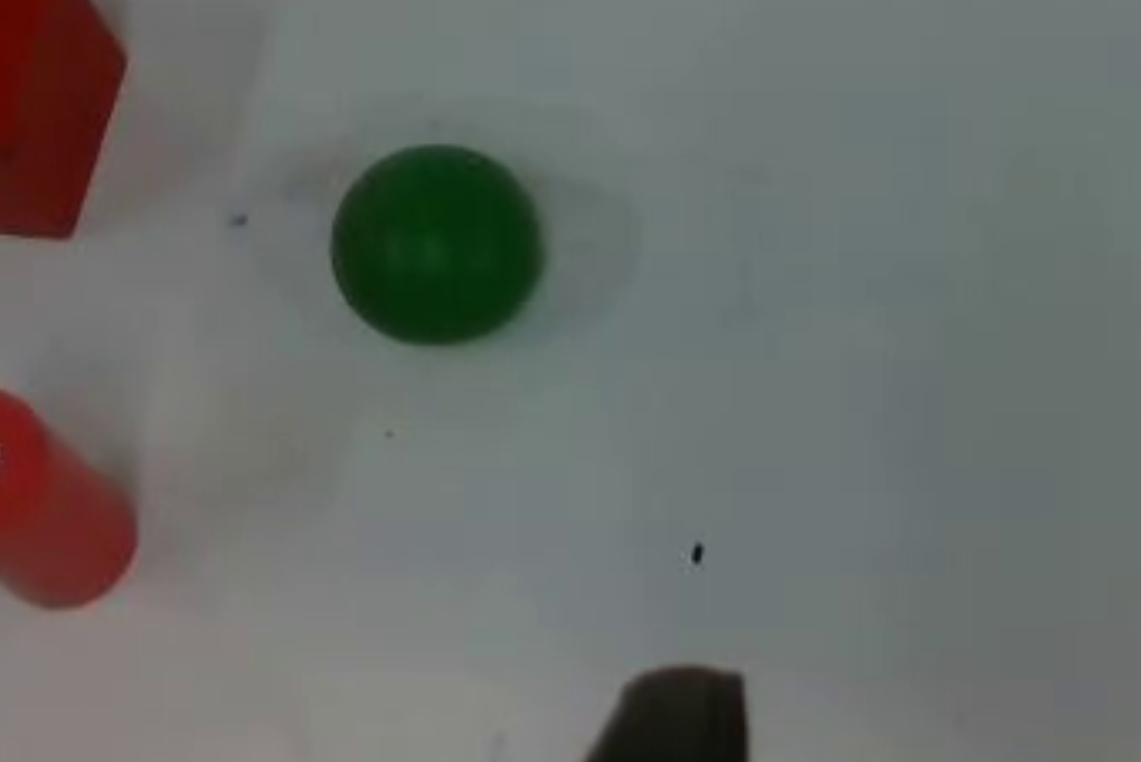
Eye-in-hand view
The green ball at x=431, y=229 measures 4.2 cm across.
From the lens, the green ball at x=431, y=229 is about 41.8 cm away.
